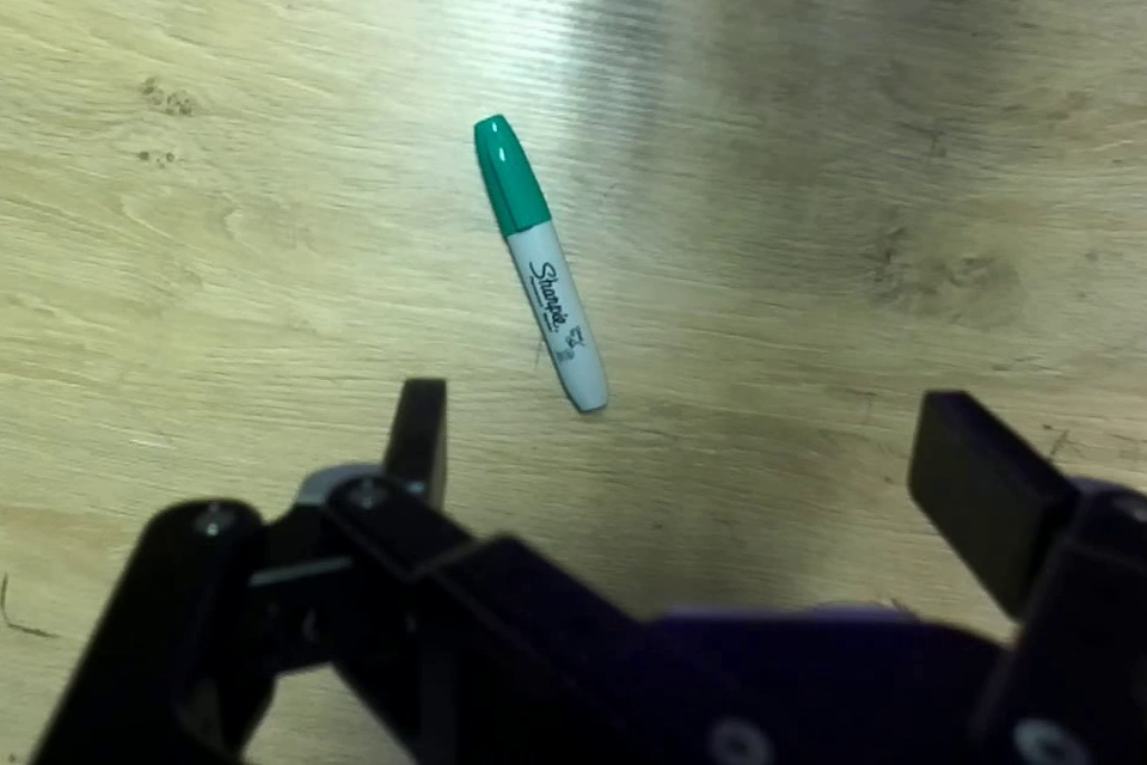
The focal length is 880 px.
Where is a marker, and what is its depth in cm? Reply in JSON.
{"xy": [521, 210], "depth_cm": 38.7}
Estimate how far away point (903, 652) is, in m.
0.09
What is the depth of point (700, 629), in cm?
9.8
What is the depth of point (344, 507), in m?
0.12
